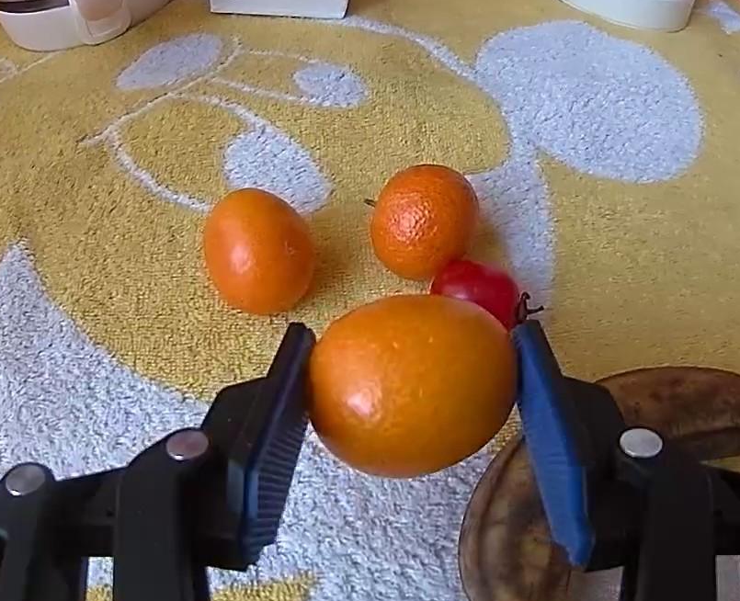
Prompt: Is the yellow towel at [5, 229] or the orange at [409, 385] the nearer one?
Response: Of the orange at [409, 385] and the yellow towel at [5, 229], the one nearer the lens is the orange.

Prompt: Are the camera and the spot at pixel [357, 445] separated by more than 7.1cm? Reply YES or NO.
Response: YES.

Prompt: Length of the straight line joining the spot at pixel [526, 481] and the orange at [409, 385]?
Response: The straight-line distance between the spot at pixel [526, 481] and the orange at [409, 385] is 5.4cm.

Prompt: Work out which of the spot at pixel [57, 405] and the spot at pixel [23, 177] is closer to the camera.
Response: The nearer to the camera, of the spot at pixel [57, 405] and the spot at pixel [23, 177], is the spot at pixel [57, 405].

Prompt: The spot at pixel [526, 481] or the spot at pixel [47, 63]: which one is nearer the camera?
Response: Depth-wise, of the spot at pixel [526, 481] and the spot at pixel [47, 63], the nearer is the spot at pixel [526, 481].

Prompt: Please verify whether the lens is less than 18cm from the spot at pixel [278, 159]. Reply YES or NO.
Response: NO.

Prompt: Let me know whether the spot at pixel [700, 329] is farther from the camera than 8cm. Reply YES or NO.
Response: YES.

